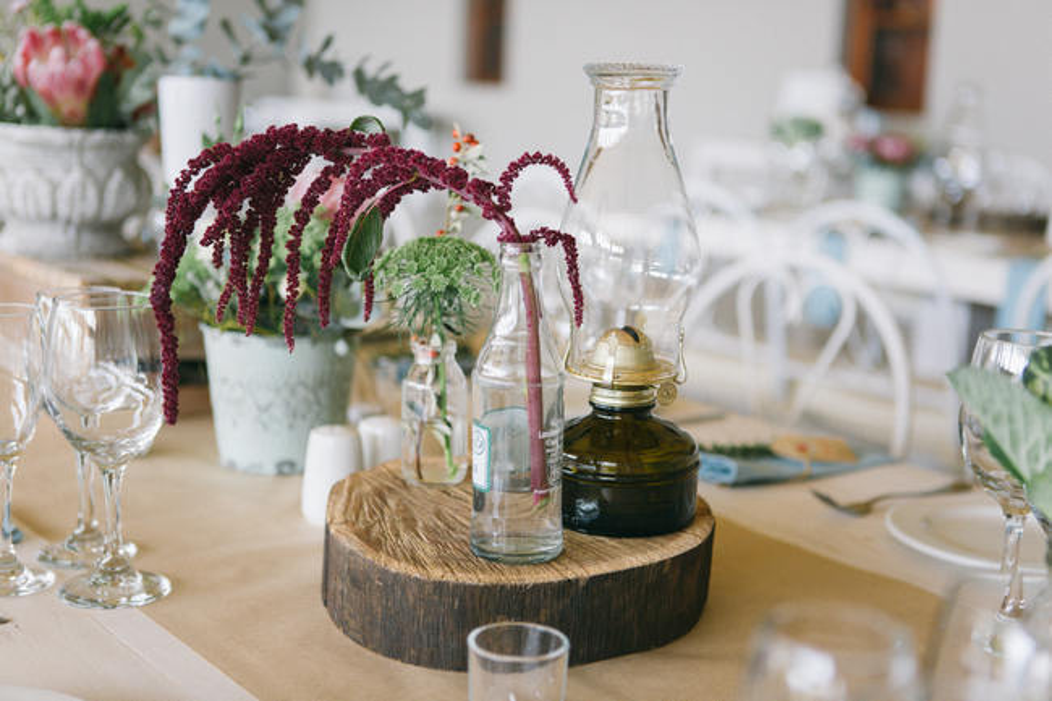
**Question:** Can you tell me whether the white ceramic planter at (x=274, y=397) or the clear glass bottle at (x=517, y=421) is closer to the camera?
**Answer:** clear glass bottle

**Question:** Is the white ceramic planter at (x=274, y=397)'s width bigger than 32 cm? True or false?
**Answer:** false

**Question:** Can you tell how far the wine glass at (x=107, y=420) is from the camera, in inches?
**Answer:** 41.9

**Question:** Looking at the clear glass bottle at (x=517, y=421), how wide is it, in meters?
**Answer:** 0.053

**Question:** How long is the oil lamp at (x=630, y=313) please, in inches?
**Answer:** 12.3

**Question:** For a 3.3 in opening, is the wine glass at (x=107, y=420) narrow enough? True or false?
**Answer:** true

